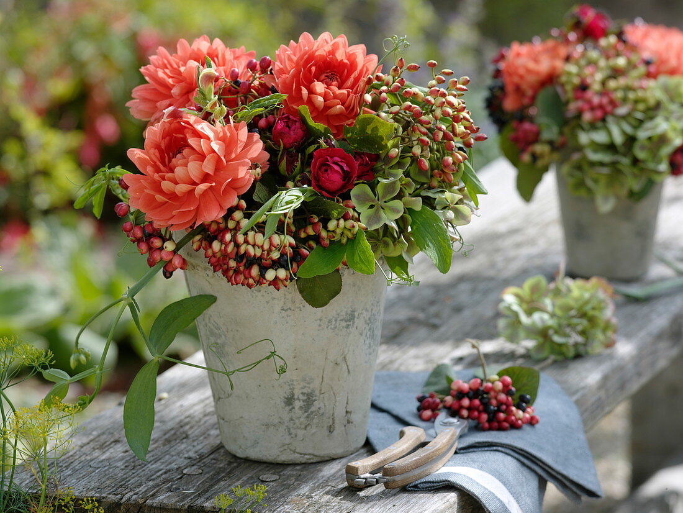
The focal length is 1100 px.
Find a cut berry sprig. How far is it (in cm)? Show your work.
Position in the image: (483, 401)
Opposite edges: (418, 401), (531, 401)
Apparent span = 531 - 418 = 113 px
Real span ≈ 10.3 cm
Depth = focal length × real span / apparent span = 1100 × 10.3 / 113 = 100.3 cm
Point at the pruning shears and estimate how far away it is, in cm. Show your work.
Position in the image: (408, 458)
Opposite edges: (349, 485), (466, 428)
Apparent span = √((466 - 349)² + (485 - 428)²) = 130 px
Real span ≈ 10.7 cm
Depth = focal length × real span / apparent span = 1100 × 10.7 / 130 = 90.5 cm
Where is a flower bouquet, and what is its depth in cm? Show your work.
Position in the image: (295, 217)
Opposite edges: (289, 459), (302, 36)
Apparent span = √((302 - 289)² + (459 - 36)²) = 423 px
Real span ≈ 33.2 cm
Depth = focal length × real span / apparent span = 1100 × 33.2 / 423 = 86.3 cm
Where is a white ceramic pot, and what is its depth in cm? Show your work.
Position in the image: (308, 354)
Opposite edges: (192, 251), (348, 454)
Apparent span = √((348 - 192)² + (454 - 251)²) = 256 px
Real span ≈ 21.4 cm
Depth = focal length × real span / apparent span = 1100 × 21.4 / 256 = 92.0 cm
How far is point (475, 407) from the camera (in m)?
0.991
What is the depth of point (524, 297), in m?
1.201
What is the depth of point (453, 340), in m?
1.210
